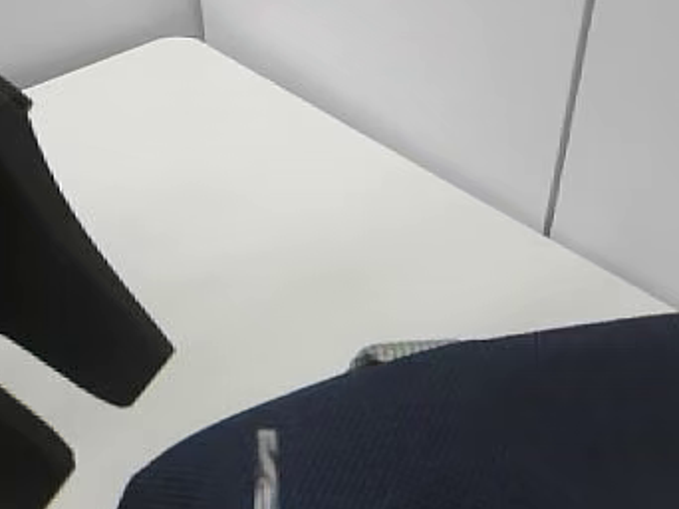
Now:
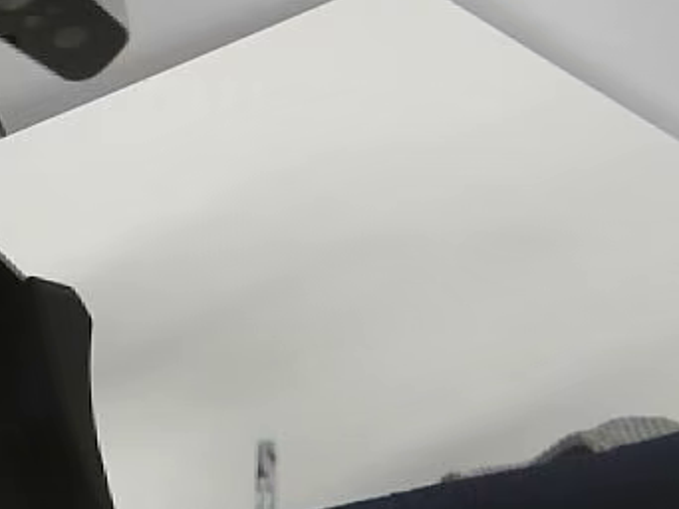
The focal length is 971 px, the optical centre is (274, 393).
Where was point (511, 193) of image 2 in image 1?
[317, 233]
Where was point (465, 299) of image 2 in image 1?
[291, 330]
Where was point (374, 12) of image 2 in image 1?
[159, 66]
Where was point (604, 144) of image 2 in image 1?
[393, 188]
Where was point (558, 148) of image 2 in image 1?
[353, 192]
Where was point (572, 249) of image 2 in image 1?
[381, 281]
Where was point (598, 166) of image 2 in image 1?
[391, 207]
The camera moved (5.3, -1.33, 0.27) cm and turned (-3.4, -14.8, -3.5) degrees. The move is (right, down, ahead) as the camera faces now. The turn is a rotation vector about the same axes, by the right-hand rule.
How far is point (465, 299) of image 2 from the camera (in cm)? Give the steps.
Match in image 1: (291, 330)
Lens distortion: small
With the camera's turn undone = (291, 330) rotated by (3.4, 14.8, 3.5) degrees = (556, 277)
Parallax in x = 556 - 465 = 91 px
Pixels from centre = 556 - 274 = 282 px
Depth = (focal length · move right - pixels from centre · move ahead) / parallax = (971 · 5.3 - 282 · 0.27) / 91 = (5146.3 - 76.14) / 91 = 5070.16 / 91 = 55.7 cm
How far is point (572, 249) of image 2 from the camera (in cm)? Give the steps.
Match in image 1: (381, 281)
Lens distortion: small
With the camera's turn undone = (381, 281) rotated by (3.4, 14.8, 3.5) degrees = (660, 228)
Parallax in x = 660 - 572 = 88 px
Pixels from centre = 660 - 274 = 386 px
Depth = (focal length · move right - pixels from centre · move ahead) / parallax = (971 · 5.3 - 386 · 0.27) / 88 = (5146.3 - 104.22) / 88 = 5042.08 / 88 = 57.3 cm
